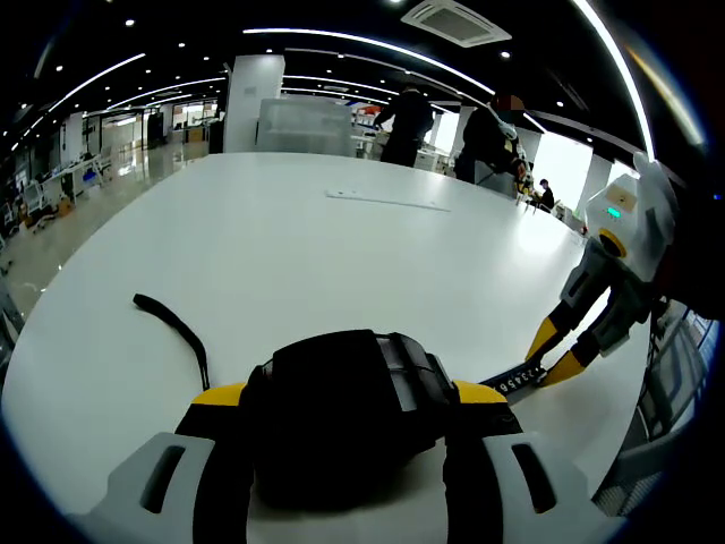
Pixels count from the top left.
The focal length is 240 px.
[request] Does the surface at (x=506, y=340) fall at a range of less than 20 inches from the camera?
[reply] Yes.
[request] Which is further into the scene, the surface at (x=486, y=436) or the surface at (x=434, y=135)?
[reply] The surface at (x=434, y=135).
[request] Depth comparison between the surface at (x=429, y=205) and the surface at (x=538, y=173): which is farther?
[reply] The surface at (x=538, y=173).
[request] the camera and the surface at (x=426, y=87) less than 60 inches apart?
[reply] No.
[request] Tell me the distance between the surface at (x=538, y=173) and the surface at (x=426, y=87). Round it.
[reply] About 123 inches.
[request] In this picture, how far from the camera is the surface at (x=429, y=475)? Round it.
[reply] About 4 inches.
